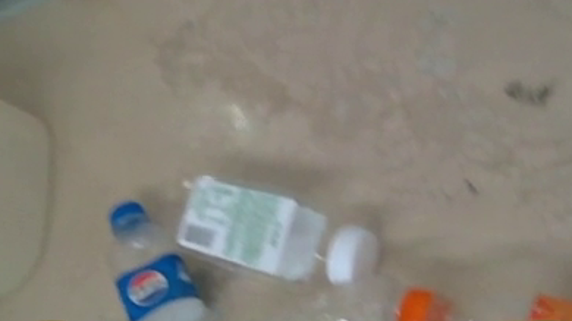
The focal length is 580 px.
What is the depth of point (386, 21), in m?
0.46
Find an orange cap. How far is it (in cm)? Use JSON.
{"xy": [418, 308], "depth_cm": 32.6}
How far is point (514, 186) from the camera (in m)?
0.37
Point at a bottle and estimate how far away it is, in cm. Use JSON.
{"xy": [165, 305], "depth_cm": 41.0}
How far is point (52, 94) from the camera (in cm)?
65.4
